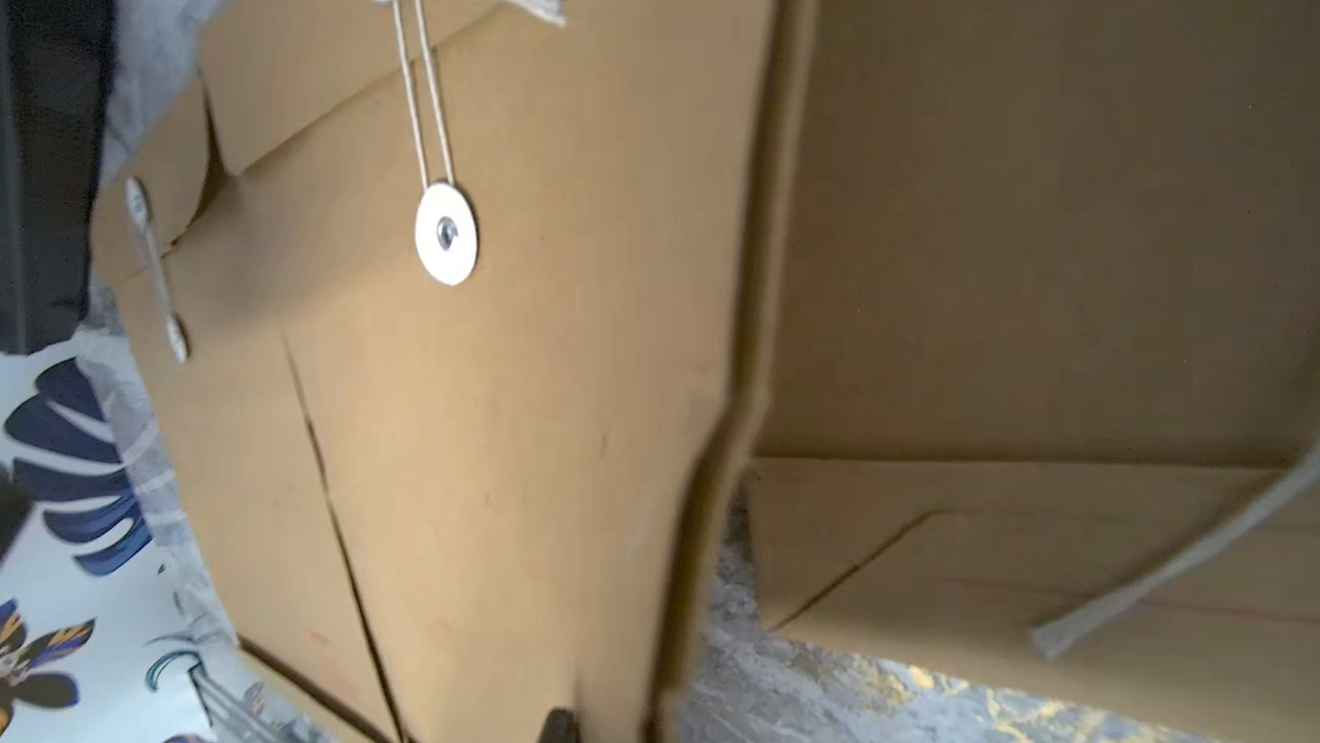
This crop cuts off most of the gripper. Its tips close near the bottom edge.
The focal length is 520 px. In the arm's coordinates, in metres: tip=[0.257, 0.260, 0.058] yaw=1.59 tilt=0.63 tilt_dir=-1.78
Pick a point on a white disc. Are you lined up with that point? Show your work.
White disc: at (444, 213)
Where the gripper would land, going straight down: (708, 601)
Error right in the image ≈ -0.073 m
Error up in the image ≈ 0.087 m
Image right, in the arm's axes = (cos(yaw), sin(yaw)) = (cos(1.59), sin(1.59)) = (-0.019, 1.000)
Image up, in the arm's axes = (-sin(yaw), cos(yaw)) = (-1.000, -0.019)
Move = error right × image right + error up × image up = -0.073 × (-0.019, 1.000) + 0.087 × (-1.000, -0.019) = (-0.086, -0.075) m
New position = tip + move = (0.257, 0.260) + (-0.086, -0.075) = (0.171, 0.185) m
Length of the move = √((-0.086)² + (-0.075)²) = 0.114 m
Lined up (within 0.02 m)? 0.114 ≥ 0.02, so no
